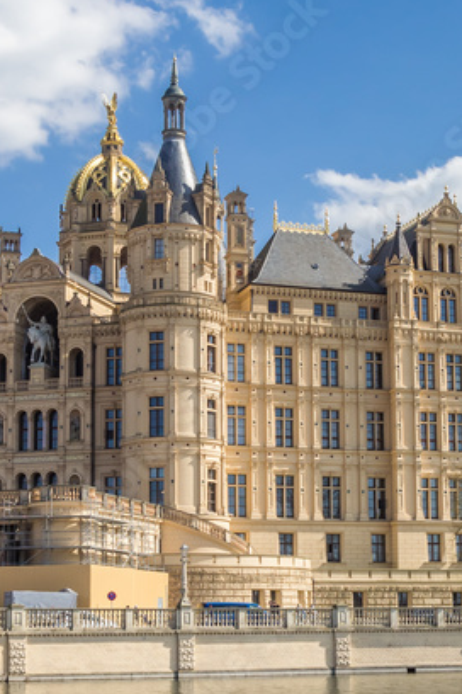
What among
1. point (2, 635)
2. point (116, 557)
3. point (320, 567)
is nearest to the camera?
point (2, 635)

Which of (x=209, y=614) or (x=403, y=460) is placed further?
(x=403, y=460)

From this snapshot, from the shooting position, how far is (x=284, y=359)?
73.1 m

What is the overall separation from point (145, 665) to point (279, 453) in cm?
2763

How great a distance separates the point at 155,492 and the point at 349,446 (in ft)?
42.2

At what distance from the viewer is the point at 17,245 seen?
75361mm

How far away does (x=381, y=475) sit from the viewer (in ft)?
239

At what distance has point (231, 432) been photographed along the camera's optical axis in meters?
71.7

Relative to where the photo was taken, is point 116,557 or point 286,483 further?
point 286,483

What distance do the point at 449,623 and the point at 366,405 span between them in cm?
2485

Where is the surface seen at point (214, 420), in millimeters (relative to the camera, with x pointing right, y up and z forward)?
(-849, -3988, 68234)

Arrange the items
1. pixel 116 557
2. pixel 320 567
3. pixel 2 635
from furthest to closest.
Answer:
pixel 320 567
pixel 116 557
pixel 2 635

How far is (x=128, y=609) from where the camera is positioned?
45.9m

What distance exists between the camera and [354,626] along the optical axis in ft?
159

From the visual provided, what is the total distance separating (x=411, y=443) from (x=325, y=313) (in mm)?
9050

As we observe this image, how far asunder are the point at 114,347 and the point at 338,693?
33947mm

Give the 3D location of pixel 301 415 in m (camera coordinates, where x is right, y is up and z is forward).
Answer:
(4.03, -3.95, 72.43)

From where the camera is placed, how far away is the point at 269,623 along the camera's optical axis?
47655 mm

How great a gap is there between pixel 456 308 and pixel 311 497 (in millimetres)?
14205

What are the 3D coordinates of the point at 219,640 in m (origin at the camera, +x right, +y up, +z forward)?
(-0.42, -10.89, 46.71)

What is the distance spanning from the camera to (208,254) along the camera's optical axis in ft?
228

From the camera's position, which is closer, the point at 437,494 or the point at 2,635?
the point at 2,635

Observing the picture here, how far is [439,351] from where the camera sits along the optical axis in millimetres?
73989
